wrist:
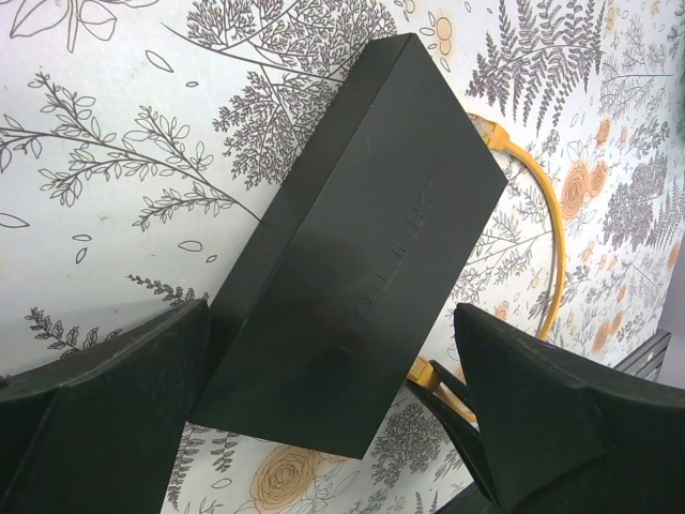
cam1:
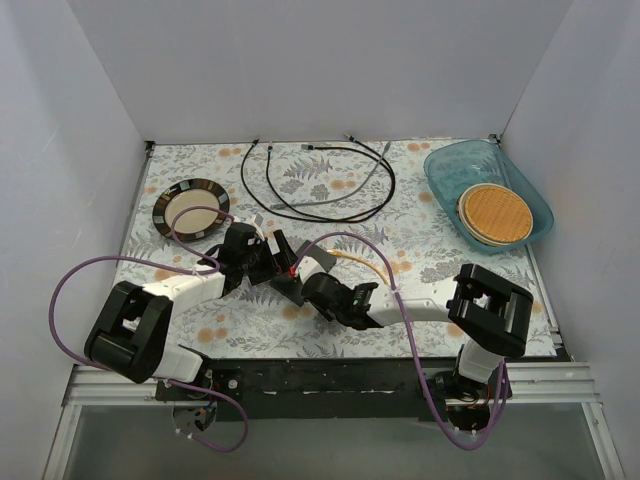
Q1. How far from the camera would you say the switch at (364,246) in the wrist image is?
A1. 16.2 cm

